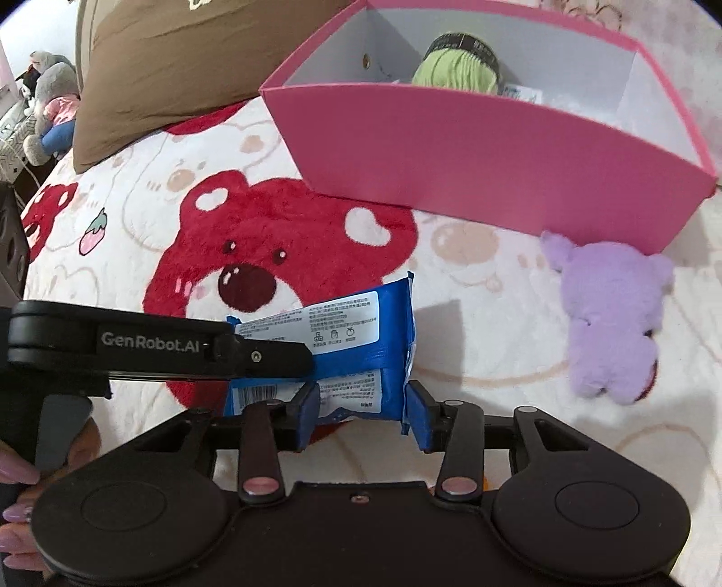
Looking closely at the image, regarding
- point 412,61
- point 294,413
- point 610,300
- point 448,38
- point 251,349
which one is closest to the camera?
point 294,413

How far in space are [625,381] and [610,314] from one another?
40 mm

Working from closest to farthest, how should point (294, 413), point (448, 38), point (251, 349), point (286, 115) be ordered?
point (294, 413), point (251, 349), point (286, 115), point (448, 38)

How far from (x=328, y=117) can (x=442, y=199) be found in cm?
9.6

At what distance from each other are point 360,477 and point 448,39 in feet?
1.142

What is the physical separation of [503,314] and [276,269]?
0.164 meters

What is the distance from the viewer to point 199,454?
6.7 cm

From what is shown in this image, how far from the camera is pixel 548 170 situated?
0.155 meters

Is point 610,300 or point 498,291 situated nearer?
point 610,300

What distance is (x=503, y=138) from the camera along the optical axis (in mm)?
150

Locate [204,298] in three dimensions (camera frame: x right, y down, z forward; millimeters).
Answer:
(-124, -11, 248)

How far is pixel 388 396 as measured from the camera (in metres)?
0.152

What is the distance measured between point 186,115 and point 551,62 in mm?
465

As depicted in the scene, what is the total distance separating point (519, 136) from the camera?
0.471 feet

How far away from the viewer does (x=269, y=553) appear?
1.59 inches

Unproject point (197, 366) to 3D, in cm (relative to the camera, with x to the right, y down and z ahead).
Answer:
(-5.7, 1.9, 10.8)

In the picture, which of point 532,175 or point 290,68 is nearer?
point 532,175

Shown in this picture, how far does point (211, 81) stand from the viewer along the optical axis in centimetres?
33.2

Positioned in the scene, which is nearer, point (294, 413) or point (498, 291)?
point (294, 413)

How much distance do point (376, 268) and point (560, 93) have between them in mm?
284

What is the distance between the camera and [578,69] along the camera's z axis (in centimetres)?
21.3

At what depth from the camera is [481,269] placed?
0.216 metres

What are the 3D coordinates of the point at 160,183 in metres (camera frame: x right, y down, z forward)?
(-0.243, -0.159, 0.337)
